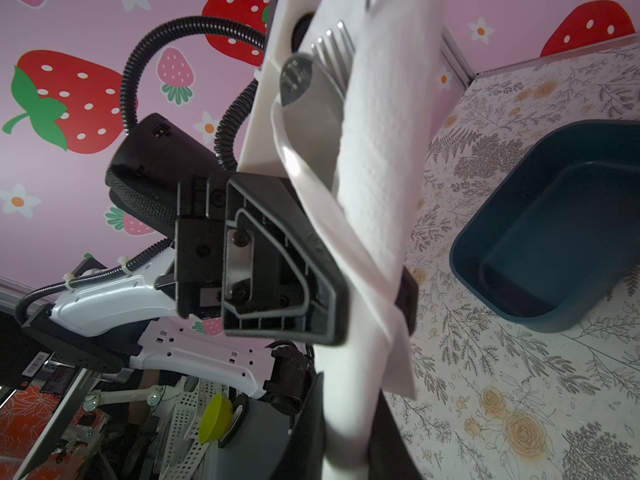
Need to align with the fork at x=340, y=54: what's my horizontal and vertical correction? Left 0.0 cm / up 9.6 cm
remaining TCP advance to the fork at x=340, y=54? Approximately 2.6 cm
